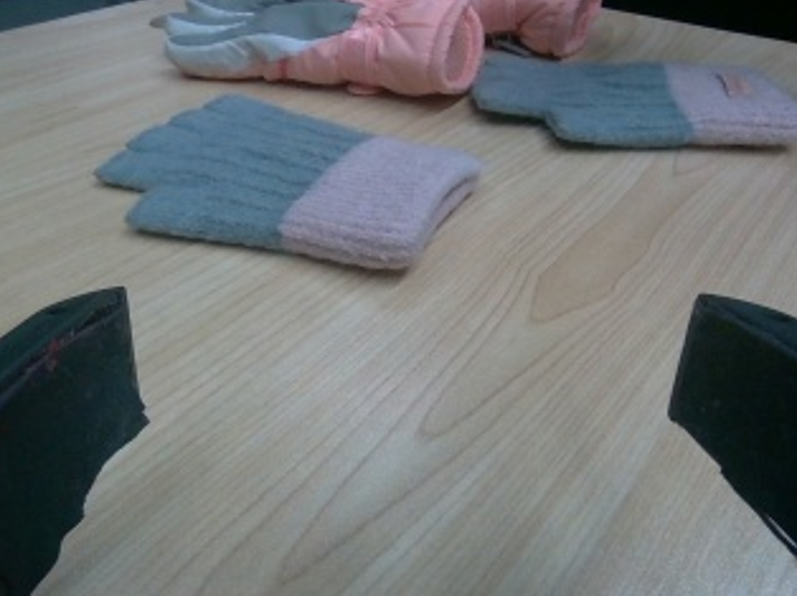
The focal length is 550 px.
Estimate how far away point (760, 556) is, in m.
0.123
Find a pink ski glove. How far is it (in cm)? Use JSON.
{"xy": [376, 39], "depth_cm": 29.5}
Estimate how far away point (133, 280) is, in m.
0.198
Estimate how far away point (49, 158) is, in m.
0.270
